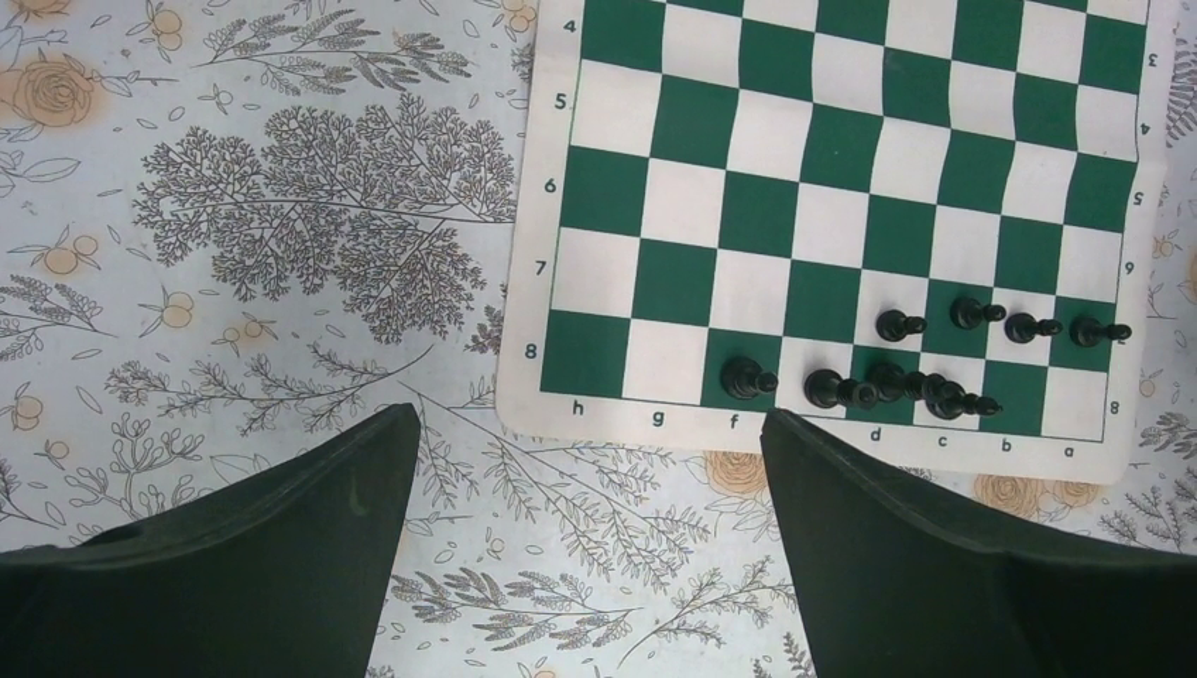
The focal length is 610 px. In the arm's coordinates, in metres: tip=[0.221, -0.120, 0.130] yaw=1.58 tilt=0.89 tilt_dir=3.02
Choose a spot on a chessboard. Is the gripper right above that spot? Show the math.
Chessboard: at (841, 184)
Where the gripper would land: (552, 388)
Offset right in the image ≈ 0.139 m
Offset up in the image ≈ 0.098 m
Image right, in the arm's axes = (cos(yaw), sin(yaw)) = (cos(1.58), sin(1.58)) = (-0.009, 1.000)
Image up, in the arm's axes = (-sin(yaw), cos(yaw)) = (-1.000, -0.009)
Move = offset right × image right + offset up × image up = 0.139 × (-0.009, 1.000) + 0.098 × (-1.000, -0.009) = (-0.099, 0.138) m
Target = tip + move = (0.221, -0.120) + (-0.099, 0.138) = (0.122, 0.018) m
Length of the move = √((-0.099)² + 0.138²) = 0.170 m
Lined up (within 0.02 m)? 0.170 ≥ 0.02, so no
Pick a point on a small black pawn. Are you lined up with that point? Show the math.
Small black pawn: at (746, 380)
Where the gripper would land: (552, 388)
Offset right in the image ≈ 0.085 m
Offset up in the image ≈ 0.003 m
Image right, in the arm's axes = (cos(yaw), sin(yaw)) = (cos(1.58), sin(1.58)) = (-0.009, 1.000)
Image up, in the arm's axes = (-sin(yaw), cos(yaw)) = (-1.000, -0.009)
Move = offset right × image right + offset up × image up = 0.085 × (-0.009, 1.000) + 0.003 × (-1.000, -0.009) = (-0.004, 0.085) m
Target = tip + move = (0.221, -0.120) + (-0.004, 0.085) = (0.217, -0.035) m
Length of the move = √((-0.004)² + 0.085²) = 0.085 m
Lined up (within 0.02 m)? 0.085 ≥ 0.02, so no
